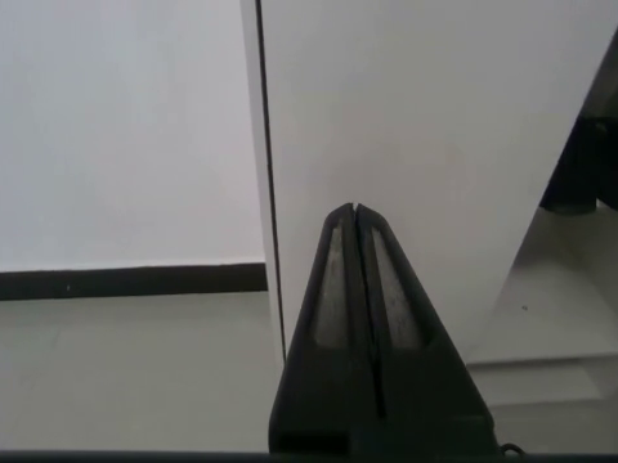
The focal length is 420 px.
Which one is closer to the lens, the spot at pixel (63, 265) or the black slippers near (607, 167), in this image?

black slippers near (607, 167)

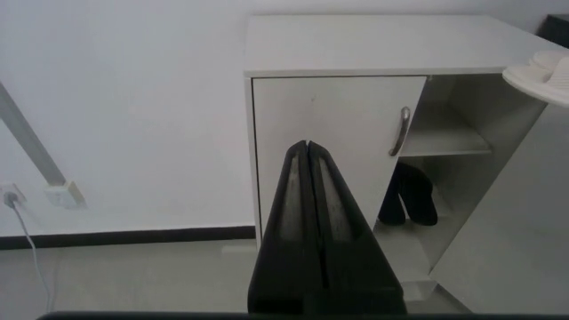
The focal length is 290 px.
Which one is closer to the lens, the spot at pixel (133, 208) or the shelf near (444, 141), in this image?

shelf near (444, 141)

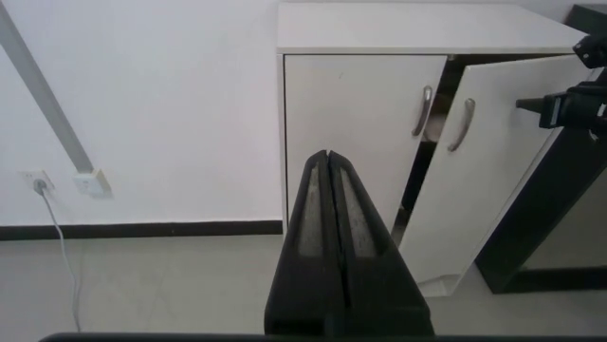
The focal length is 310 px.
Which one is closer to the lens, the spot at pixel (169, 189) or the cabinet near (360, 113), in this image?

cabinet near (360, 113)

